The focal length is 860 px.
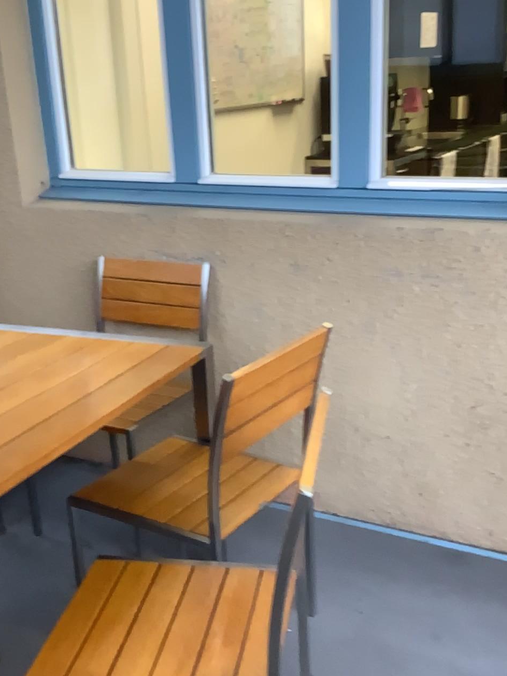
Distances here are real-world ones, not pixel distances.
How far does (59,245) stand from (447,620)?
1878 millimetres

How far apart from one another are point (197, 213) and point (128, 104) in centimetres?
137

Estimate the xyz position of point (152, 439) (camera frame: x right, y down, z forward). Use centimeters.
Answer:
(-37, 38, 319)

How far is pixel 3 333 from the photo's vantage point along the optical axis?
8.25ft

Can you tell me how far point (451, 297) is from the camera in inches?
98.4

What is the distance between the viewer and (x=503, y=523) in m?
2.61

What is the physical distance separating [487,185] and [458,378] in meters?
0.58

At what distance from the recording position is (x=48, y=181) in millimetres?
3244

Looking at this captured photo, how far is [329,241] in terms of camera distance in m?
2.66

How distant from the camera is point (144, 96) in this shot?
403cm

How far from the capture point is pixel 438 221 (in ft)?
8.21

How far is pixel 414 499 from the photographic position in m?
2.74

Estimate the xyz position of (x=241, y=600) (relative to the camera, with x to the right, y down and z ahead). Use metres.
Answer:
(-0.02, 0.52, 1.68)

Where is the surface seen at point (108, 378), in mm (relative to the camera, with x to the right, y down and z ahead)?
(-356, 100, 2116)

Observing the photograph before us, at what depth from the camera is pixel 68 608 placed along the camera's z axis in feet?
5.56

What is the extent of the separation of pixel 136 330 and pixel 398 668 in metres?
1.45

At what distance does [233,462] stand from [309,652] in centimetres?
56

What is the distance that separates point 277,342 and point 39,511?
1.05 metres
